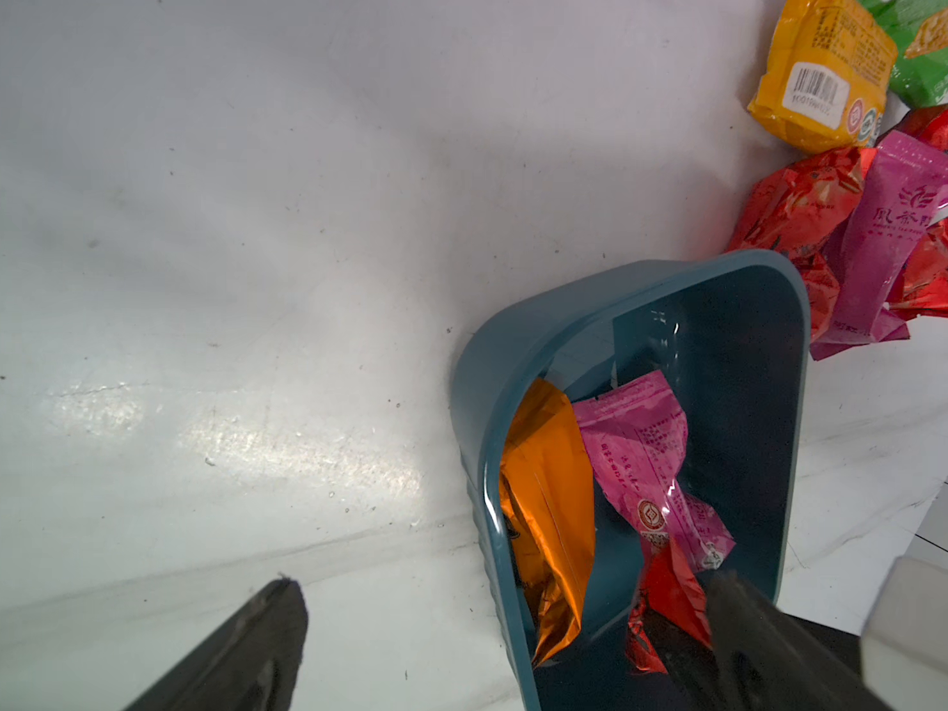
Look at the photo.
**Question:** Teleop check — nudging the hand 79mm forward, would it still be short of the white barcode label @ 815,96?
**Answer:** yes

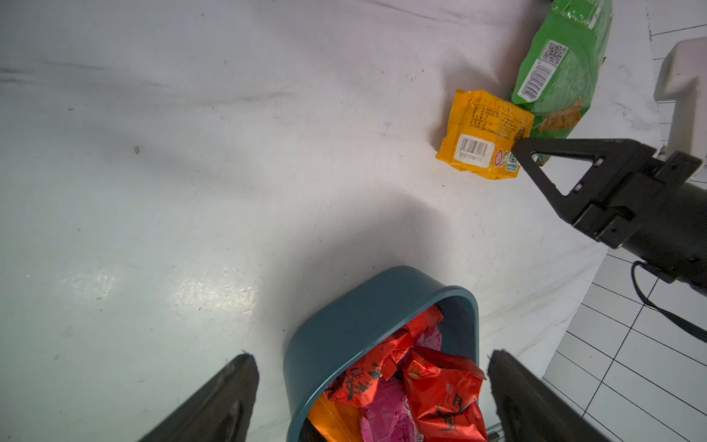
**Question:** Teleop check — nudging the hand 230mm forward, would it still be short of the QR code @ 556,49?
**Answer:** no

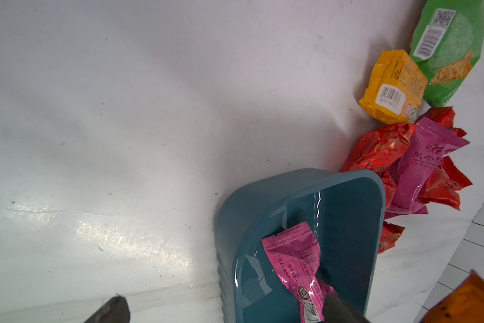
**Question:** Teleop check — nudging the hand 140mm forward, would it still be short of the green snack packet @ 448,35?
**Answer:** yes

